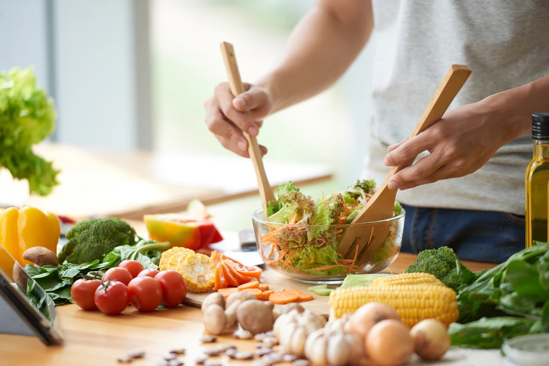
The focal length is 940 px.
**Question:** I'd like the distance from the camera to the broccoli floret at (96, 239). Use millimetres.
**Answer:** about 1434 millimetres

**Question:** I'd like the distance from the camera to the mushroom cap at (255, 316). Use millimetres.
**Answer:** about 1126 millimetres

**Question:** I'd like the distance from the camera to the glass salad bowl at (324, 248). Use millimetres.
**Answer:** about 1279 millimetres

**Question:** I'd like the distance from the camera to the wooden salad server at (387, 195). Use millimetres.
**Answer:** about 1305 millimetres

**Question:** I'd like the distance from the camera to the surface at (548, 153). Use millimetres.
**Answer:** about 1177 millimetres

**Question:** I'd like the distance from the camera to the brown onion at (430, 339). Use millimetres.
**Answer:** about 1025 millimetres

